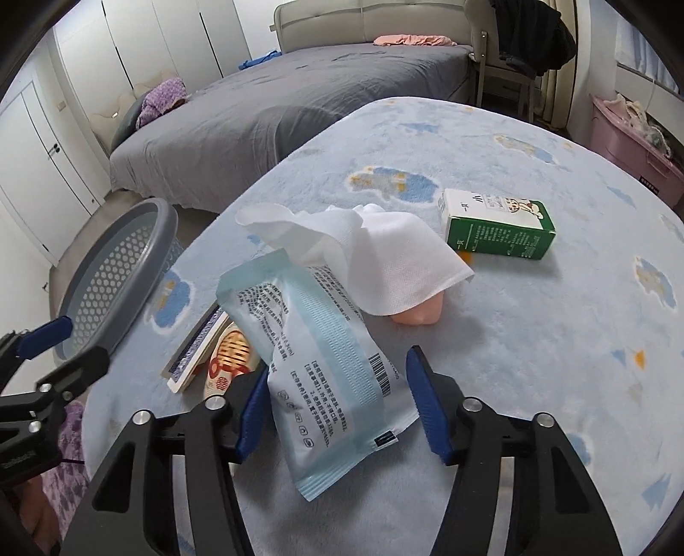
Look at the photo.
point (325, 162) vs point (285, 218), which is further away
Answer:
Point (325, 162).
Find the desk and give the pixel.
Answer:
(535, 342)
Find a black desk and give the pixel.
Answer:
No black desk in view.
